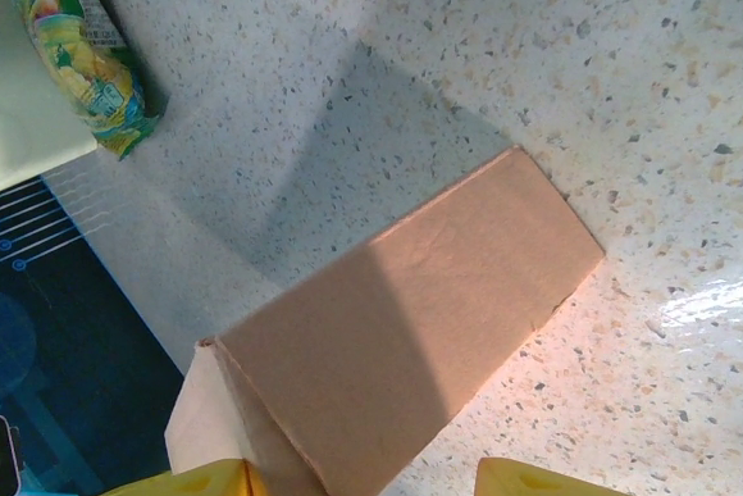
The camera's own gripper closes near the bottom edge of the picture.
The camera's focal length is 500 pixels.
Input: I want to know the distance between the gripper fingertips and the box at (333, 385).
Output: 0.8 in
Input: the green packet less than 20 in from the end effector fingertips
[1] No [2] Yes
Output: 2
